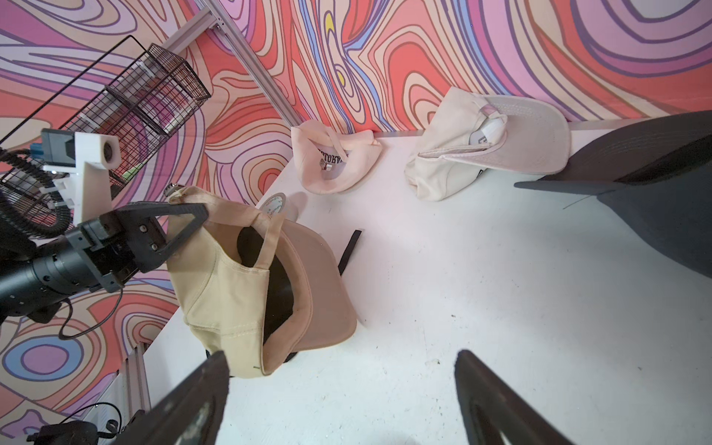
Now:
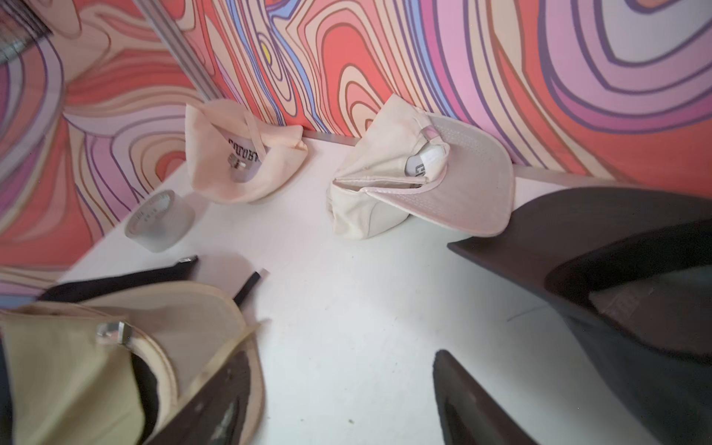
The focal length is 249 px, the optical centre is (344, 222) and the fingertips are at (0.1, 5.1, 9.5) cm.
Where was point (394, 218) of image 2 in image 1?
[465, 180]
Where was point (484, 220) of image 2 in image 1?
[544, 164]
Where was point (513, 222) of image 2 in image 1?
[571, 163]
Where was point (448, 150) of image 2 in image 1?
[505, 120]
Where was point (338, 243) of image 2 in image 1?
[422, 205]
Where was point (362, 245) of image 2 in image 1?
[441, 203]
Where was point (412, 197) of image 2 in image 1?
[481, 157]
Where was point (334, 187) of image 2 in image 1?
[419, 158]
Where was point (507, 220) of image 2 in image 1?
[565, 163]
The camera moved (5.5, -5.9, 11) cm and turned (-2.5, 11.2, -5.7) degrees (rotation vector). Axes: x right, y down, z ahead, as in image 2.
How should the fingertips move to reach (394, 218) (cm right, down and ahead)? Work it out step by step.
Same point in image 1: (465, 180)
Lens distortion: small, but non-square pixels can throw off triangulation
Depth by eye ≈ 30.1 cm
Right of the camera ≈ 6.1 cm
Down from the camera ≈ -0.3 cm
From the fingertips = (right, down, depth) - fingertips = (6.1, -0.3, 30.1) - (0.1, 5.1, 9.5) = (6.0, -5.4, 20.6) cm
Between the fingers? no
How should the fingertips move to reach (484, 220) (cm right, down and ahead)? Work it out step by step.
Same point in image 1: (544, 164)
Lens distortion: small, but non-square pixels can throw off triangulation
Depth by eye ≈ 24.9 cm
Right of the camera = (x - centre x) × depth / focal length = (484 - 344) × 24.9 / 249 = 14.0 cm
Down from the camera = (y - centre y) × depth / focal length = (220 - 222) × 24.9 / 249 = -0.2 cm
From the fingertips = (right, down, depth) - fingertips = (14.0, -0.2, 24.9) - (0.1, 5.1, 9.5) = (13.9, -5.3, 15.4) cm
Between the fingers? no
